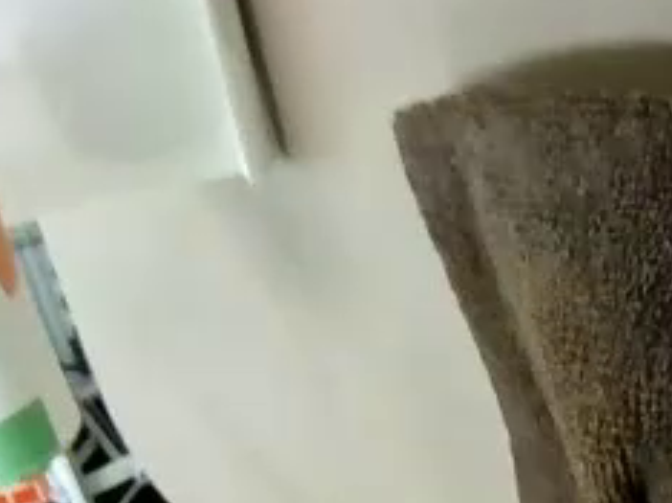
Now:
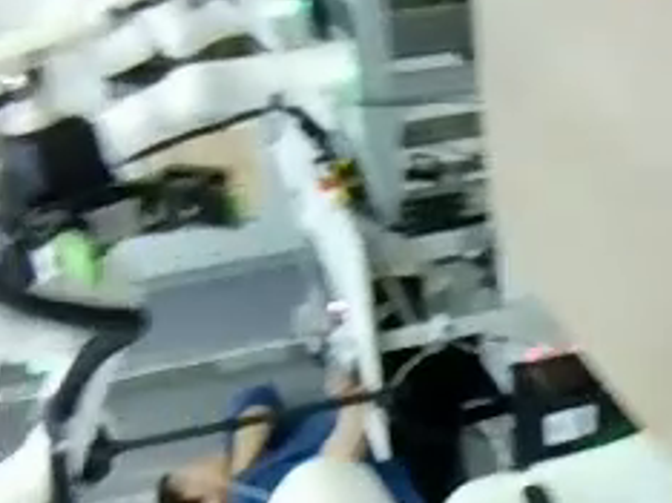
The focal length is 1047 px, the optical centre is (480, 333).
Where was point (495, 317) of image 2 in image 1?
hidden
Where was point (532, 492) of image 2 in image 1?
out of view
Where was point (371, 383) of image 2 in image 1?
out of view
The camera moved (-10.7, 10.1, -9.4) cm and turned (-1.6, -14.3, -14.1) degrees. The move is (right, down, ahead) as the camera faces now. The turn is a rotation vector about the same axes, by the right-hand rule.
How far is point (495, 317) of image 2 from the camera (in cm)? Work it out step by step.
Match in image 1: hidden, so can't triangulate
Depth ≈ 253.1 cm
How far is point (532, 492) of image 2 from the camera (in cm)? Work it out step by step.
Match in image 1: out of view, so can't triangulate
Depth ≈ 83.6 cm
